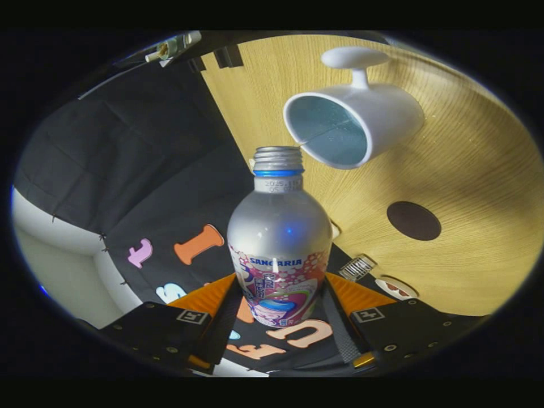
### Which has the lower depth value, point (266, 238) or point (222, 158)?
Point (266, 238).

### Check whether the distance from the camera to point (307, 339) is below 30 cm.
No.

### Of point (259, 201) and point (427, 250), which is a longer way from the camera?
Point (427, 250).

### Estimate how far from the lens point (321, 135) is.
13.0 cm.

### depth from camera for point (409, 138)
12.5 cm.

